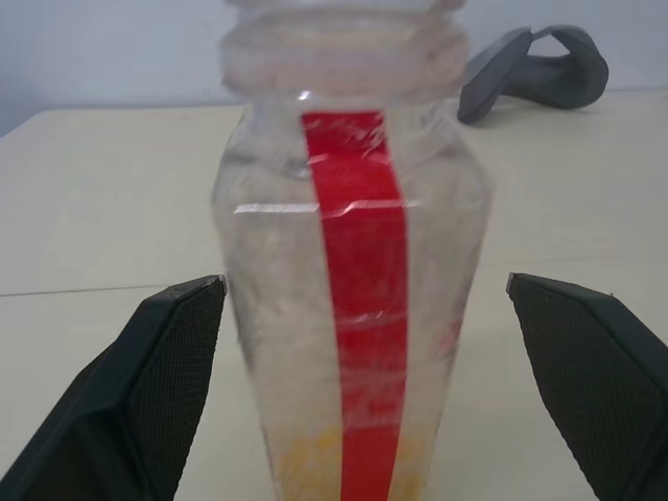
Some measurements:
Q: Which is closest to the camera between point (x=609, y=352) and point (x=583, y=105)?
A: point (x=609, y=352)
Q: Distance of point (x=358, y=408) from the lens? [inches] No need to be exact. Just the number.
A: 4
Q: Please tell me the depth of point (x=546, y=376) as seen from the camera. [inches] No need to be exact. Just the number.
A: 3
